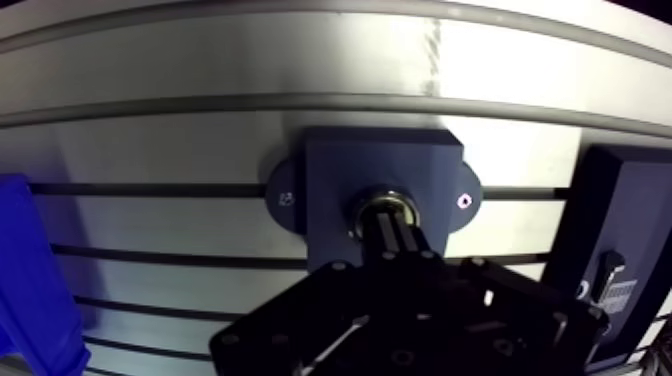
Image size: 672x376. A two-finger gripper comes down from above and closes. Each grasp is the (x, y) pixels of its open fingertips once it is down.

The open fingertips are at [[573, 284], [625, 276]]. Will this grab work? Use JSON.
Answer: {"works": true}

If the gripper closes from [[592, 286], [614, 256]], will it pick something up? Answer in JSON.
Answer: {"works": false, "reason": "too_narrow"}

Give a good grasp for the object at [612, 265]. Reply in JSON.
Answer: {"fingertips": [[582, 265], [626, 265]]}

